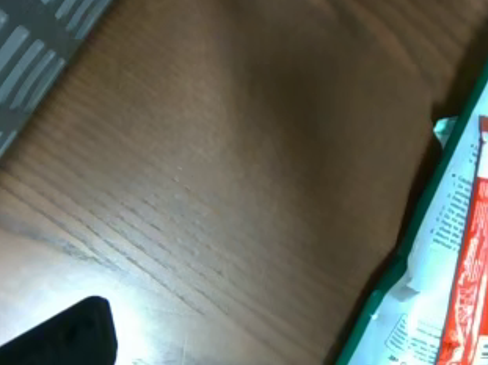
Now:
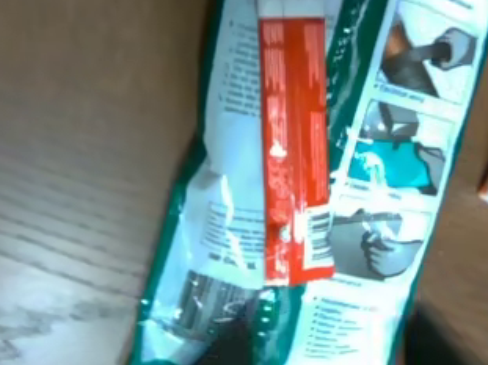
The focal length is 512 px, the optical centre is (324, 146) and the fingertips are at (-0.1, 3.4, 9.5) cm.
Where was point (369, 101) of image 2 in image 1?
out of view
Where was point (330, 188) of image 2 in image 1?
out of view
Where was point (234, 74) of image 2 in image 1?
[447, 214]
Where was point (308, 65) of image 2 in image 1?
out of view
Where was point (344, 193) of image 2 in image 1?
out of view
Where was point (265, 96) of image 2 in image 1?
[468, 237]
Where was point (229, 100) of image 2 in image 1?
[438, 234]
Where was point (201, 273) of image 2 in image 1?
out of view
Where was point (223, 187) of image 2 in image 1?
[416, 302]
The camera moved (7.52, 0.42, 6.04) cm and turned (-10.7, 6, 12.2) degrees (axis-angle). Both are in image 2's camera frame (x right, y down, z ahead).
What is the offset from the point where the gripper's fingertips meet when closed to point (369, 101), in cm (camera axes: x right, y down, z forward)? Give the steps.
In image 1: out of view, so can't triangulate
Estimated depth ≈ 23.2 cm
Right of the camera = (x - centre x) · depth / focal length = (369 - 324) · 23.2 / 512 = 2.0 cm
Down from the camera = (y - centre y) · depth / focal length = (101 - 146) · 23.2 / 512 = -2.0 cm
Offset = (right, down, depth) - fingertips = (2.0, -2.0, 23.2) - (-0.1, 3.4, 9.5) = (2.1, -5.4, 13.7) cm
Is that point where the fingertips would close? no
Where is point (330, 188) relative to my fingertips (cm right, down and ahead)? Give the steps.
In image 1: out of view, so can't triangulate
Estimated depth ≈ 23.6 cm
Right of the camera = (x - centre x) · depth / focal length = (330 - 324) · 23.6 / 512 = 0.3 cm
Down from the camera = (y - centre y) · depth / focal length = (188 - 146) · 23.6 / 512 = 1.9 cm
Offset = (right, down, depth) - fingertips = (0.3, 1.9, 23.6) - (-0.1, 3.4, 9.5) = (0.4, -1.5, 14.1) cm
Is that point where the fingertips would close? no
